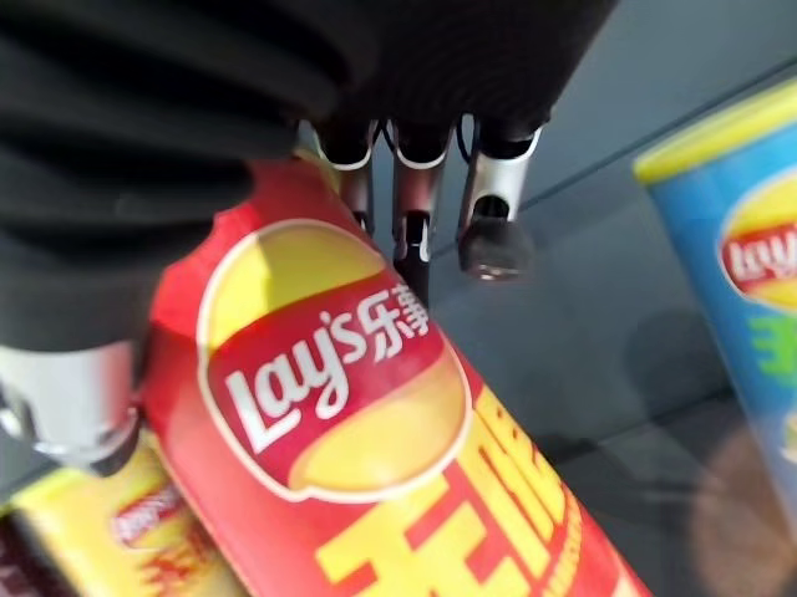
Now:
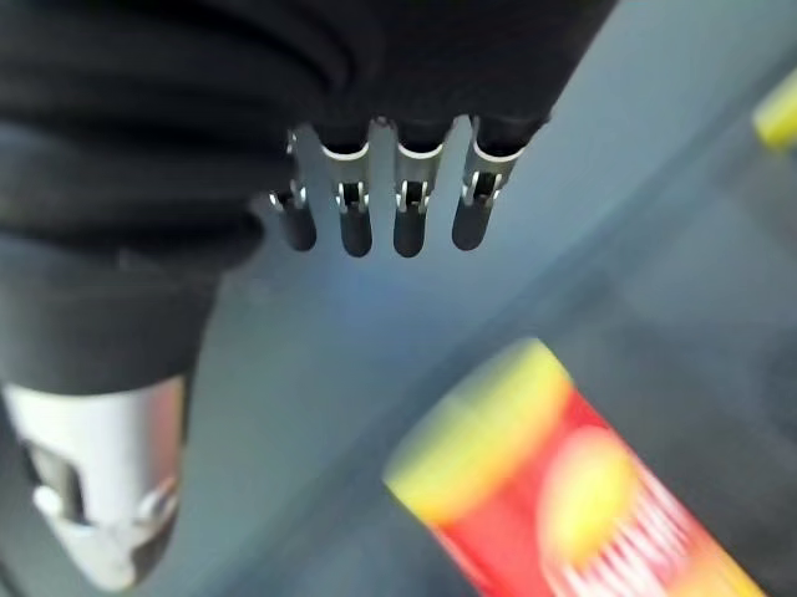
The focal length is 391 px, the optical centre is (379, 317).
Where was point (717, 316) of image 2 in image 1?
[627, 289]
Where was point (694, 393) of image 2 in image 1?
[583, 344]
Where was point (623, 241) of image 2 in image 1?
[576, 208]
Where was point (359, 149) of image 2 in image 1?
on the gripper
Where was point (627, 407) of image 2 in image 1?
[529, 343]
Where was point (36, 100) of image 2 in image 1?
on the gripper
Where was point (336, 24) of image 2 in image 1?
on the gripper
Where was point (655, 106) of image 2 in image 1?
[655, 81]
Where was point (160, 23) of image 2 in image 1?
on the gripper
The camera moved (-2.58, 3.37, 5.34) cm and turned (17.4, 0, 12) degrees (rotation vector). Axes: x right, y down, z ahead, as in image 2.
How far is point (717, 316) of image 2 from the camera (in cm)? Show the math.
In image 1: (627, 289)
Lens distortion: small
With the camera's turn undone = (627, 289) rotated by (-17.4, 0, -12) degrees = (629, 356)
Shift in x = 629 − 717 = -88 px
Pixels from centre = 629 − 379 = 250 px
Depth = (focal length × move right − pixels from centre × move ahead) / shift = (391 × (-2.58) − 250 × 5.34) / (-88) = (-1008.78 − 1335) / (-88) = -2343.78 / (-88) = 26.6 cm
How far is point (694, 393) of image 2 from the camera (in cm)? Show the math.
In image 1: (583, 344)
Lens distortion: small
With the camera's turn undone = (583, 344) rotated by (-17.4, 0, -12) degrees = (608, 422)
Shift in x = 608 − 694 = -86 px
Pixels from centre = 608 − 379 = 229 px
Depth = (focal length × move right − pixels from centre × move ahead) / shift = (391 × (-2.58) − 229 × 5.34) / (-86) = (-1008.78 − 1222.86) / (-86) = -2231.64 / (-86) = 25.9 cm
